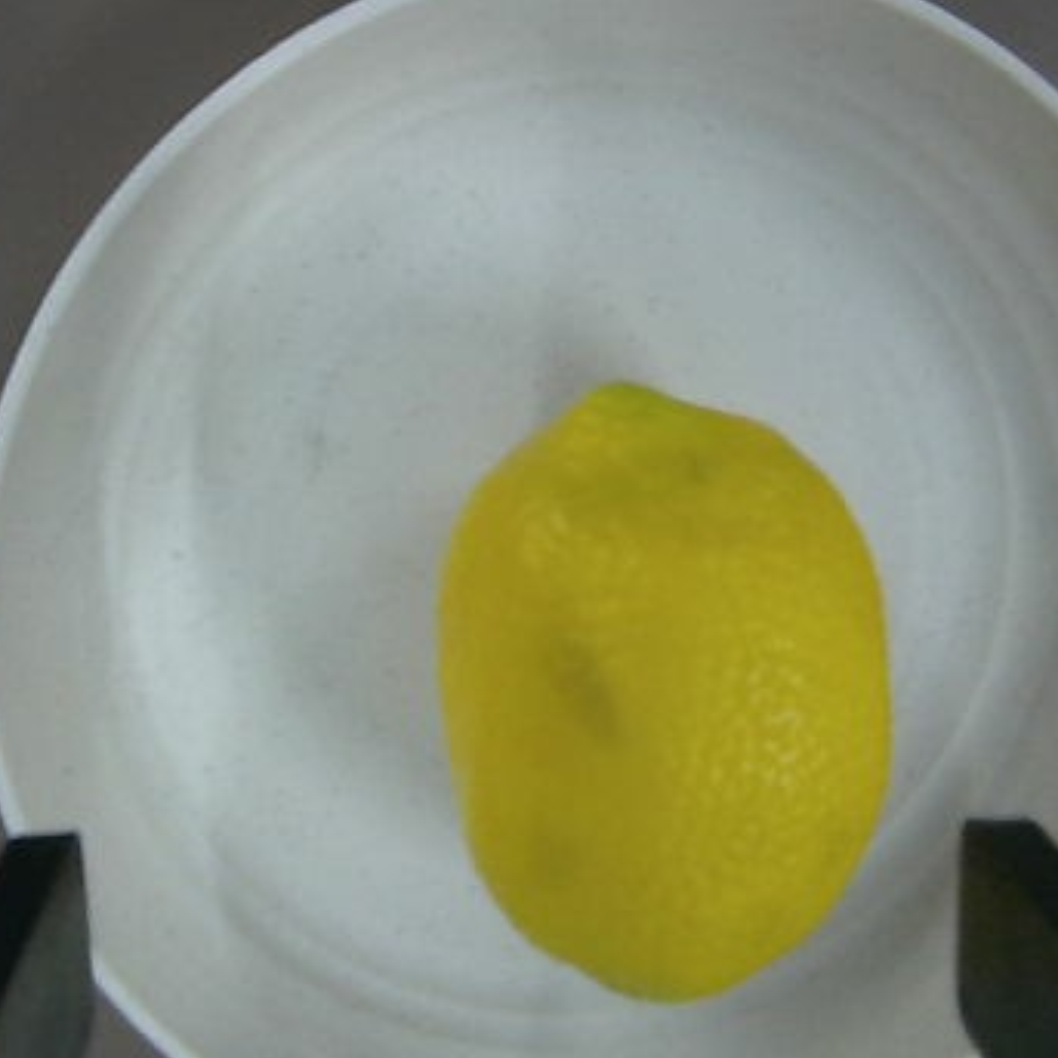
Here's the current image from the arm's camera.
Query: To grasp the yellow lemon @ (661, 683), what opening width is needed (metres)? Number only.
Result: 0.060
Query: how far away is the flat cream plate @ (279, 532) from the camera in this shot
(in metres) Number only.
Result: 0.234
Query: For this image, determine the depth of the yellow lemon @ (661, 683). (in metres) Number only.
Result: 0.178
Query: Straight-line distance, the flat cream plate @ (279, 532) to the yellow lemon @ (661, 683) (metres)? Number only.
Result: 0.077
